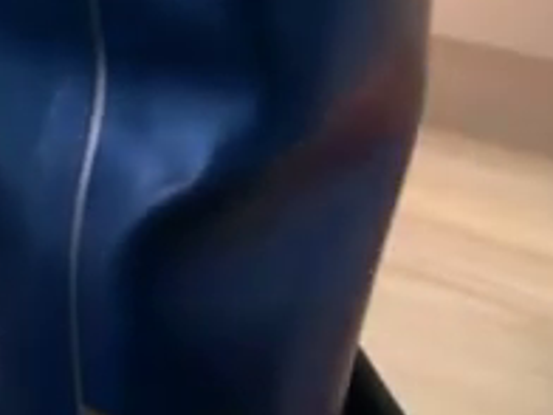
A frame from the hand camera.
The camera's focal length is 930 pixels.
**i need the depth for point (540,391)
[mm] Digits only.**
376

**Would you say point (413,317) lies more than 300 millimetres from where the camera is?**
Yep

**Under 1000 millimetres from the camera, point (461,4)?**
Yep

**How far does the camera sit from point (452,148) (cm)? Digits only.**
53.6

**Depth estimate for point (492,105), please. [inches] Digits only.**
23.0

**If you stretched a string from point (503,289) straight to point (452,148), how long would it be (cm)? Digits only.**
12.7

